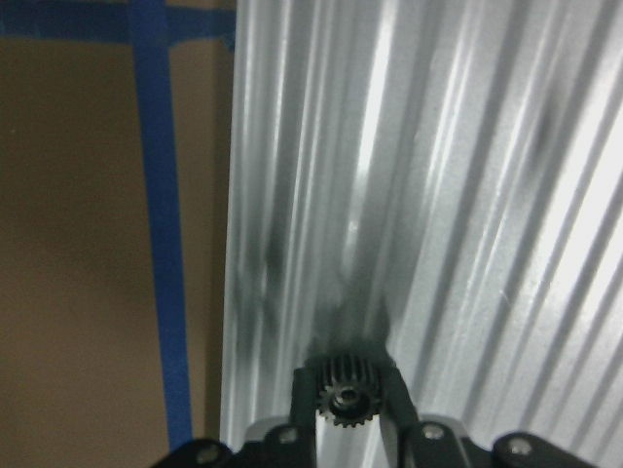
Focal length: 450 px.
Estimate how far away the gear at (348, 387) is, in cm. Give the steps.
Actual size ≈ 2.3 cm
Opposite edges: (347, 354), (350, 425)
Apparent size = √((350 - 347)² + (425 - 354)²) = 71 px
Distance from the camera = focal length × actual size / apparent size = 450 × 2.3 / 71 = 14.6 cm
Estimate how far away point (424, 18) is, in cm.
11.0
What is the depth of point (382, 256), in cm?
13.7
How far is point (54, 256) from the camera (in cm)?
14.8
